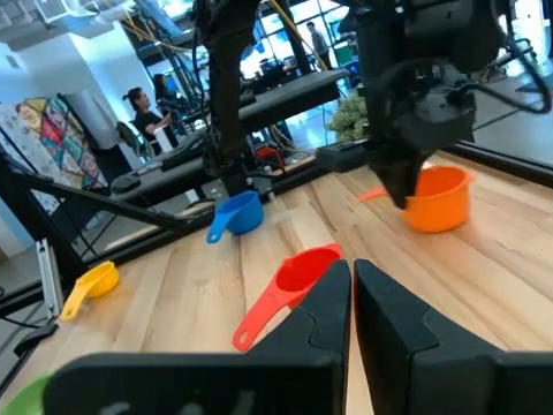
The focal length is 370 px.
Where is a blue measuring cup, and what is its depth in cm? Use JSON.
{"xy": [237, 213], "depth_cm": 62.6}
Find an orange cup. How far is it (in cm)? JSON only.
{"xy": [438, 205], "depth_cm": 42.3}
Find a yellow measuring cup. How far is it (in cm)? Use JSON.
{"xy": [99, 280], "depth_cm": 63.4}
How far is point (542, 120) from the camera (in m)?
2.852
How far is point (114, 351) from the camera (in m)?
0.473
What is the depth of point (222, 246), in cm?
64.2
